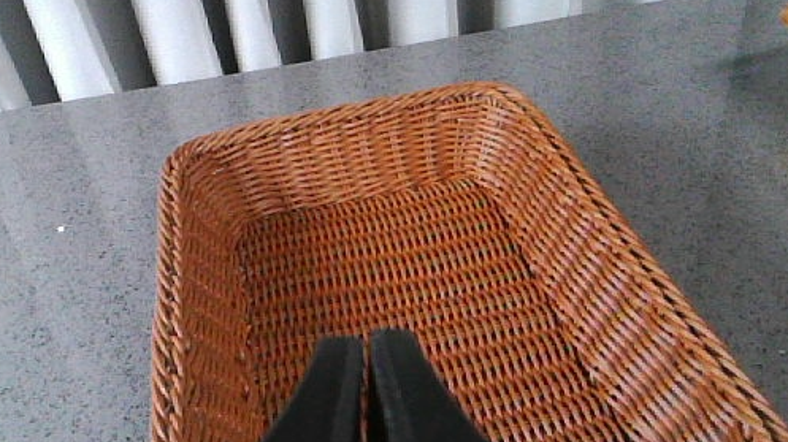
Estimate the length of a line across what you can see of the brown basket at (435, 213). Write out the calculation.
Real size ~ 25.4 cm
Edge pixels: (158, 305), (714, 335)
Apparent size = sqrt((714 - 158)**2 + (335 - 305)**2) = 557 px
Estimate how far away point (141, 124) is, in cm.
65.0
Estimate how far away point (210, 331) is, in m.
0.394
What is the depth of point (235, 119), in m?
0.645
